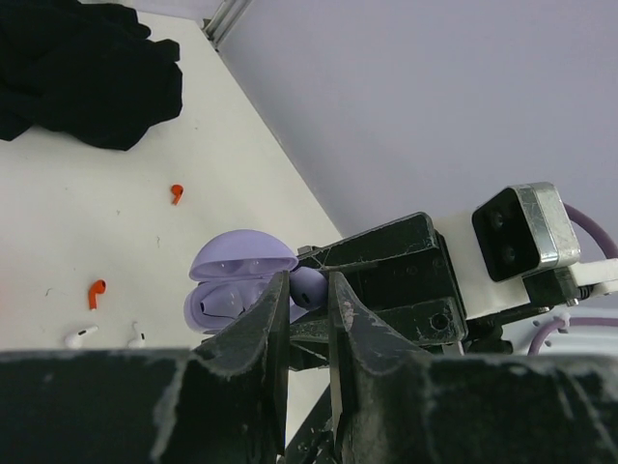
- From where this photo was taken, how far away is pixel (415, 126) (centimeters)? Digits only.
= 70.8
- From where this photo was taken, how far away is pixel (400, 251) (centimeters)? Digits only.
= 19.7
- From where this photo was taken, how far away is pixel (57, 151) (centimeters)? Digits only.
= 44.2
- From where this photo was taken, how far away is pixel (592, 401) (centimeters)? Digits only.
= 3.2
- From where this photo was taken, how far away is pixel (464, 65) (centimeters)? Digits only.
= 63.3
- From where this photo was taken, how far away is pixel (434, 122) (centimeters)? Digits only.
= 68.8
